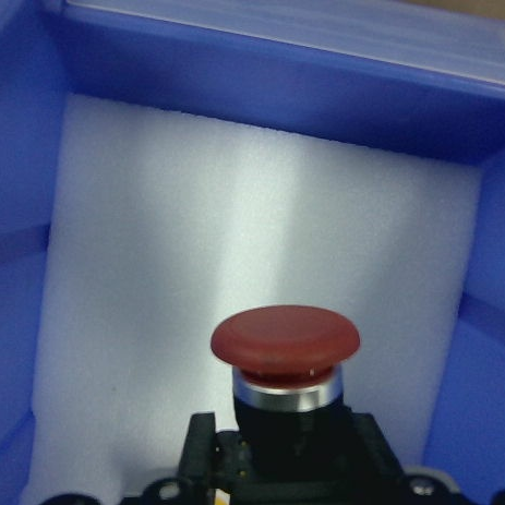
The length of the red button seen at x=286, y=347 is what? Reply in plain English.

It measures roughly 0.040m.

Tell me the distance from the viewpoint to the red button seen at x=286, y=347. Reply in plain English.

I'd estimate 0.129m.

